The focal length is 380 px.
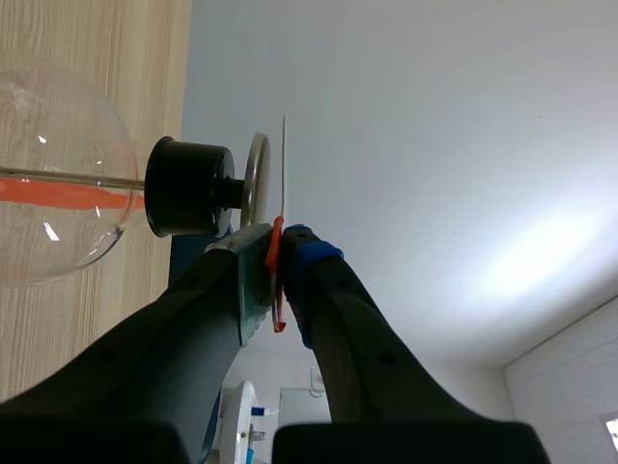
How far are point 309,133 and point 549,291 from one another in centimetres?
150.7

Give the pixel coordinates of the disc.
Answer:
(256,182)

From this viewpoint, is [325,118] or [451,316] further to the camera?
[451,316]

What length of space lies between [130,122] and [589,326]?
95.35 inches

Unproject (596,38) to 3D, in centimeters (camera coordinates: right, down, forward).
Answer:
(67.8, -46.1, 89.8)

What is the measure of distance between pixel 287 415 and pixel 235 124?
7.143ft

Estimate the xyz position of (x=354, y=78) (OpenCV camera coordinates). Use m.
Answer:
(0.105, -0.395, 0.988)

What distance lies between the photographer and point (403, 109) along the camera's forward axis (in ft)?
3.49

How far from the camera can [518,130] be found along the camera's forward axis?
43.86 inches

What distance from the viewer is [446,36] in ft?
2.94

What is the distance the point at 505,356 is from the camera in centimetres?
256.2

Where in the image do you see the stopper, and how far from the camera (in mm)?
(188,188), 133 mm

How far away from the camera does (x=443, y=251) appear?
162.1cm

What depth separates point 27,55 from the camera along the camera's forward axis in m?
0.23

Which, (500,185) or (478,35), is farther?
(500,185)

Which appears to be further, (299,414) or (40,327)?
(299,414)

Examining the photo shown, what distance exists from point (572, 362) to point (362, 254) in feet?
4.85

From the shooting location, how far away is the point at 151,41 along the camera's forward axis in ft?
1.33

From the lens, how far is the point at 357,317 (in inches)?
3.09
